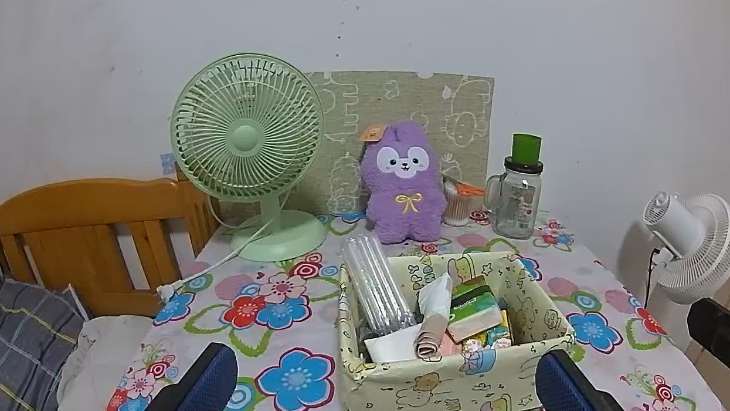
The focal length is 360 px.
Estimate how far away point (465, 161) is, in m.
0.71
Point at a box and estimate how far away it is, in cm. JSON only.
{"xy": [407, 396], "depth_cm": 26.1}
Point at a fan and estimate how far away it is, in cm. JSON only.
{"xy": [248, 117], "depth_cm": 42.2}
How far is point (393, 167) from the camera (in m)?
0.60
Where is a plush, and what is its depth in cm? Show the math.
Position in the image: (401, 175)
Opposite edges: (368, 188), (440, 178)
Span in pixels = sqrt((440 - 368)**2 + (188 - 178)**2) = 73 px
Actual span ~ 12.8 cm
Distance = focal length * actual span / span in pixels = 360 * 12.8 / 73 = 63.1 cm
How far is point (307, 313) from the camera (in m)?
0.45
